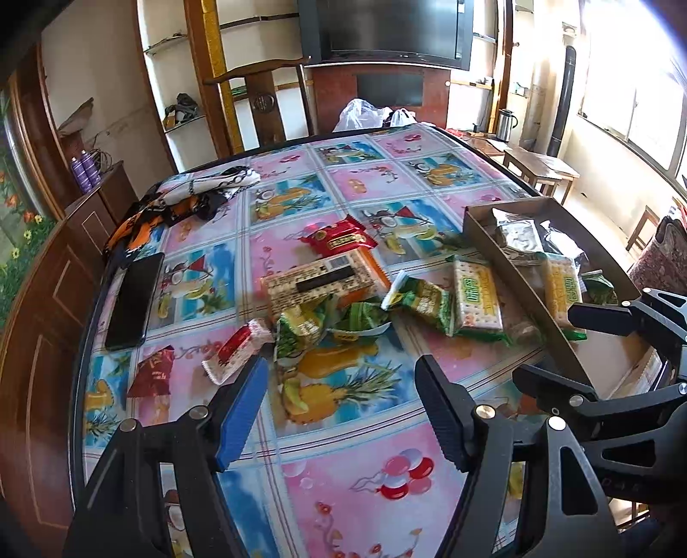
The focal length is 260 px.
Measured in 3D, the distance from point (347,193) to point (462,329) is 27.6 centimeters.
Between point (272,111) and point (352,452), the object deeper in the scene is point (272,111).
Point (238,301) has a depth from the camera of 27.4 centimeters.
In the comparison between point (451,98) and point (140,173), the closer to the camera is point (140,173).
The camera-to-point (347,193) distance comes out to 39.8 centimeters.
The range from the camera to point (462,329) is 22.0 centimeters.
